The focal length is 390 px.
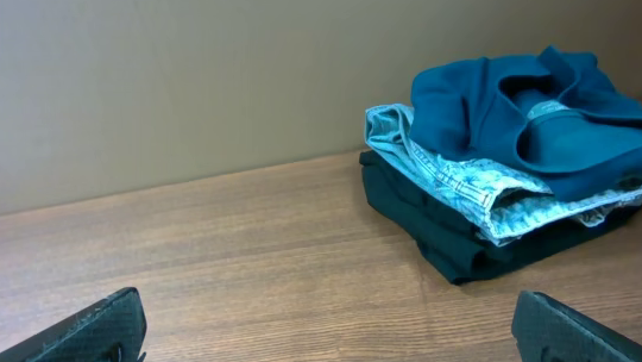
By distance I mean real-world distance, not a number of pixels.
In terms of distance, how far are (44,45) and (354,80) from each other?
437mm

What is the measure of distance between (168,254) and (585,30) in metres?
0.65

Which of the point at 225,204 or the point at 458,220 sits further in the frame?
the point at 225,204

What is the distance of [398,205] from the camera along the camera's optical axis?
0.41 metres

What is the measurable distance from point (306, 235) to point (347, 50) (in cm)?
27.2

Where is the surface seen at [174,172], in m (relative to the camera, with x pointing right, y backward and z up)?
(-0.243, -0.650, 0.015)

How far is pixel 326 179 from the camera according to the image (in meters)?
0.56

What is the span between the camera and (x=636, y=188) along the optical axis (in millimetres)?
307

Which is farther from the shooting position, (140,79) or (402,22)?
(140,79)

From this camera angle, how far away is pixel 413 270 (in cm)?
36.4

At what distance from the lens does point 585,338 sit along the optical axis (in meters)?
0.07

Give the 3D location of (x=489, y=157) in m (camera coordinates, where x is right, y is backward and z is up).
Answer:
(0.170, -0.381, 0.023)

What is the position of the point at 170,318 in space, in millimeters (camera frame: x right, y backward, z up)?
(-143, -378, -131)

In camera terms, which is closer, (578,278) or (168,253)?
(578,278)

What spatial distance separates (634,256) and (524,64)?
0.670 feet

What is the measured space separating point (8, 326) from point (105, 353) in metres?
0.46

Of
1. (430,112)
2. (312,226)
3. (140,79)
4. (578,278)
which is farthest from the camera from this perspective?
(140,79)

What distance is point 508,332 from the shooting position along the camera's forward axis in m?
0.29

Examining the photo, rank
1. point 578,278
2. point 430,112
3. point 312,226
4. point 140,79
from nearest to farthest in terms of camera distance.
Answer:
1. point 578,278
2. point 430,112
3. point 312,226
4. point 140,79

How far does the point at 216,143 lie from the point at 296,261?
292 mm

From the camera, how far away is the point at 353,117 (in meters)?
0.60

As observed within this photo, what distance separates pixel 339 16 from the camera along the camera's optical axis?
52.0 cm

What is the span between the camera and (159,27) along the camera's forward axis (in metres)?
0.53
